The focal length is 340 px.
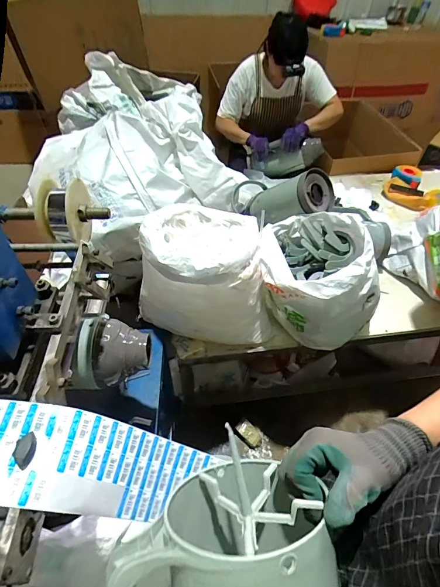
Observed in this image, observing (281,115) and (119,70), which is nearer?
(119,70)

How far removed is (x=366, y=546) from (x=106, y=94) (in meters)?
1.95

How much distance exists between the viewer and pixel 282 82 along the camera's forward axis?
5.350 ft

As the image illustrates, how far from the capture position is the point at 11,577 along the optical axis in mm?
339

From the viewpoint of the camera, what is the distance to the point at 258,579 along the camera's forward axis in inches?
9.86

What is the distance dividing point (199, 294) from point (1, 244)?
526 mm

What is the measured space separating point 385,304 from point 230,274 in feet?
2.44

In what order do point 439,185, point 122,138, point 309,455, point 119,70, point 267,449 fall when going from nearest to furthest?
point 309,455 < point 122,138 < point 267,449 < point 119,70 < point 439,185

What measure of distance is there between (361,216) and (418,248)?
25.0 centimetres

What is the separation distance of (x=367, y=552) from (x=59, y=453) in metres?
0.34

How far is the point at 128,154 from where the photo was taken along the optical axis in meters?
1.14

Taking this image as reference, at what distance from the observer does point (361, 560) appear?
0.32 metres

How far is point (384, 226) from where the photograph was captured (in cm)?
134.4

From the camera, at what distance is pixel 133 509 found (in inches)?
18.32

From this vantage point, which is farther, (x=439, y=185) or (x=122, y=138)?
(x=439, y=185)

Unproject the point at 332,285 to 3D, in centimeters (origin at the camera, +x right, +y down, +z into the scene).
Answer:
(30.4, -2.3, 91.4)

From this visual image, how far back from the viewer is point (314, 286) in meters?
0.92

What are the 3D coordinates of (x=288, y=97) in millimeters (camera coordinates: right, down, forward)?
(363, -1034, 1780)

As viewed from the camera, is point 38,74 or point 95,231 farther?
point 38,74

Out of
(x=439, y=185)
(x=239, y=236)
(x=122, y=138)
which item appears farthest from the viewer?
(x=439, y=185)

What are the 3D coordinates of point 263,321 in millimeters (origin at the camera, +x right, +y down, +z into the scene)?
(143, 95, 1123)

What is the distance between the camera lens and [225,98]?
178.2cm

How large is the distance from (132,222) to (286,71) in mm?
1110
